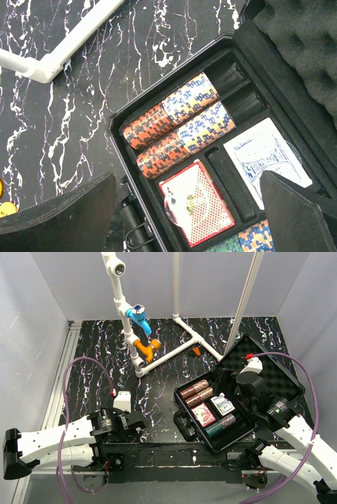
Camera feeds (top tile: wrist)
Is the pointing axis of your fingers within 2 inches of the blue card deck at (262, 158)?
A: No
B: Yes
Answer: A
Ignoring left-right and up-down, how far ahead of the fingers along the approach axis is the blue card deck at (262, 158)?
A: 4 inches
B: 3 inches
Answer: A
On which side, left or right, of the fingers is the red card deck at (198, 201)?
A: right
B: left
Answer: A
How far is it from the fingertips to the black case at (119, 125)?
A: 15 inches
B: 9 inches
Answer: B
how far do the fingers have to go forward to get to the red card deck at (198, 201)
In inches, please.
Answer: 3 inches.
